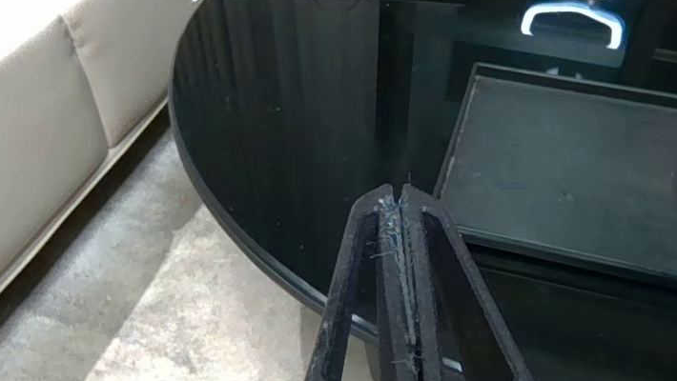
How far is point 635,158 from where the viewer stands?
563 mm

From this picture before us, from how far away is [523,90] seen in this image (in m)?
0.649

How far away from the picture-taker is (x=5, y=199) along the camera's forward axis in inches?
34.36

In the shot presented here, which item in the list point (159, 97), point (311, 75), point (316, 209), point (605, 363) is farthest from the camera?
point (159, 97)

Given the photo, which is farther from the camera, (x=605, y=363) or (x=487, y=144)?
(x=487, y=144)

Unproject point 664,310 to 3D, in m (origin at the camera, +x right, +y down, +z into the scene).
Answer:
(0.235, 0.087, 0.440)

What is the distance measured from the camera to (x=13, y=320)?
0.993 metres

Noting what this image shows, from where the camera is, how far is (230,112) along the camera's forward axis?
635mm

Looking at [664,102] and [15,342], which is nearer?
[664,102]

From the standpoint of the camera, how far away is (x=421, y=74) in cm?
68.7

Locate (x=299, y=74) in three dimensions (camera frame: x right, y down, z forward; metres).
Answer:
(-0.042, -0.124, 0.688)

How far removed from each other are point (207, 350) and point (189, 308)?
9.2 cm

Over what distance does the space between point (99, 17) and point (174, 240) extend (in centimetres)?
38.6

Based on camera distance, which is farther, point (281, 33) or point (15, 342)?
point (15, 342)

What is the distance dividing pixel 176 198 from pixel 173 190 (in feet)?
0.091

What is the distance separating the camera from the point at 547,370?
403 millimetres

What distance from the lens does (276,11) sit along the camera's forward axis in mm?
797

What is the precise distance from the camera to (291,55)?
0.719 metres

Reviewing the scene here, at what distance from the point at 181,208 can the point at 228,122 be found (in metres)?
0.588

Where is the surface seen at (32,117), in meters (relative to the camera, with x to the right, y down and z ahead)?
(-0.436, -0.103, 0.897)

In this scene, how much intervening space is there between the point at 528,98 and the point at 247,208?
0.310 metres

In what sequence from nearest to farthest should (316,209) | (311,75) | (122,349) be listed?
1. (316,209)
2. (311,75)
3. (122,349)

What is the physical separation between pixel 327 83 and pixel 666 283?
384 mm
